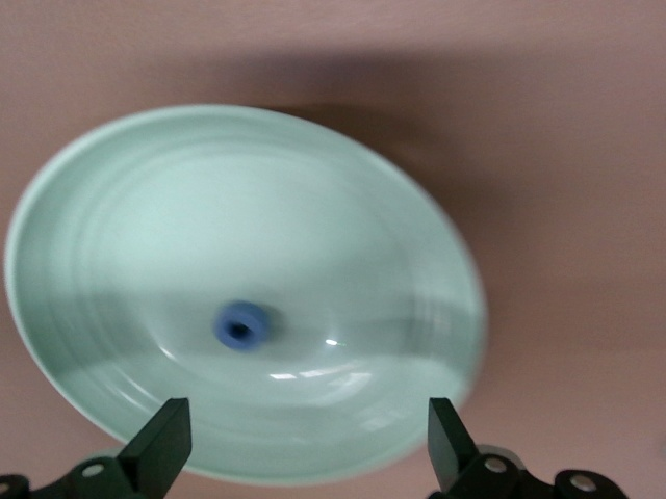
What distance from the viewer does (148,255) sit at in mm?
179

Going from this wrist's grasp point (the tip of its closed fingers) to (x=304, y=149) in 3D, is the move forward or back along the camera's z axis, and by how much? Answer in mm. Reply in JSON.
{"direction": "back", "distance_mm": 19}

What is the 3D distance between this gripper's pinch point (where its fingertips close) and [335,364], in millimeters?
42

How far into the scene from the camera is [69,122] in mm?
157

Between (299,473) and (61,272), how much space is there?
155 mm

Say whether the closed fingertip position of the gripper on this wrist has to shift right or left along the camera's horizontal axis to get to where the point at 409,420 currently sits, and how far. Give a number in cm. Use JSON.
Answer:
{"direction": "right", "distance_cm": 4.7}

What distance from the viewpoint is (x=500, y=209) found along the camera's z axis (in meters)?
0.166

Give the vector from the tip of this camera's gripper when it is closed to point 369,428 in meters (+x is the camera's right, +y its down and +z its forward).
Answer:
(0.028, 0.030, 0.047)

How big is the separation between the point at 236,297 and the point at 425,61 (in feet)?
0.416

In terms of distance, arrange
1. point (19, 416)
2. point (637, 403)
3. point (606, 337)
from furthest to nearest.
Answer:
point (19, 416) → point (637, 403) → point (606, 337)

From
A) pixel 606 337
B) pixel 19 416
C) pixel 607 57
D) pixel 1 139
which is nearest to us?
pixel 607 57

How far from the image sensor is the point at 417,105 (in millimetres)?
149

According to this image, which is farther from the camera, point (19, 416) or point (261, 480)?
point (19, 416)

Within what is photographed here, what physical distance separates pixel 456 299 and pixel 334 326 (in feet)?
0.197

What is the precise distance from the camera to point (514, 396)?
0.713 ft

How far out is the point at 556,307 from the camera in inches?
7.42

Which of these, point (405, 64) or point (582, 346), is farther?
point (582, 346)

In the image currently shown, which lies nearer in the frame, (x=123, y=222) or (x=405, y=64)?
(x=405, y=64)

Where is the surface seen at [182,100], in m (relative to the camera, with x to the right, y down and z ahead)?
(-0.058, -0.058, 0.151)

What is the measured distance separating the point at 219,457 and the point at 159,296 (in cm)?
9.8

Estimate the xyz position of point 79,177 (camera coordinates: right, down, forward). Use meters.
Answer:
(-0.094, -0.028, 0.146)

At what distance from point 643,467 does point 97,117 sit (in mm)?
342

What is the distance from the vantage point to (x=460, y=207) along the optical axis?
0.548ft

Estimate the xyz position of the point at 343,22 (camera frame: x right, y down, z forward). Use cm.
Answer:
(0.3, -7.9, 13.7)

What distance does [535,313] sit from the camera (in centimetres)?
19.1

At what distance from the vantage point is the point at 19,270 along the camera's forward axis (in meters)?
0.159

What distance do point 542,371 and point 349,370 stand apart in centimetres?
10.1
